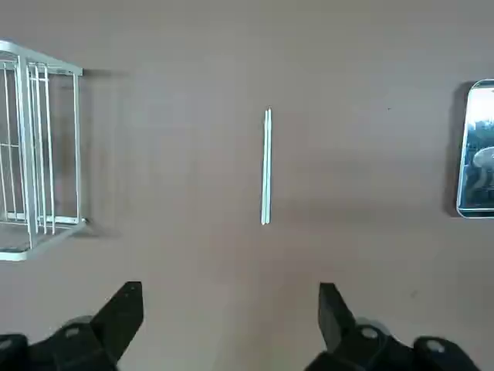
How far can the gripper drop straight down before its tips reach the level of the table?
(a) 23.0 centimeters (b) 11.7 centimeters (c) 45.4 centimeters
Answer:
c
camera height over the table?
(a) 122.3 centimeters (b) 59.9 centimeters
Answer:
b
